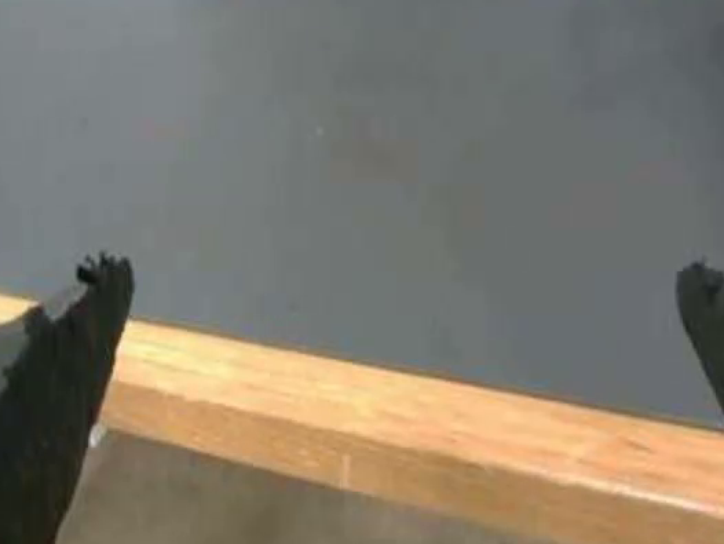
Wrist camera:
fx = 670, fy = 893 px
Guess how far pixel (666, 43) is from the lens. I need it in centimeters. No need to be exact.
45 cm
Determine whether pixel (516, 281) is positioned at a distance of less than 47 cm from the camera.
yes
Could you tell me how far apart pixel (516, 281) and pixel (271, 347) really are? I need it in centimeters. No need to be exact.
11 cm
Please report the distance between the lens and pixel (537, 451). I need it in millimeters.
239 mm
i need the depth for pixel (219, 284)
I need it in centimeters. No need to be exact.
32 cm
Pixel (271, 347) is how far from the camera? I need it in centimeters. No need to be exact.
28 cm
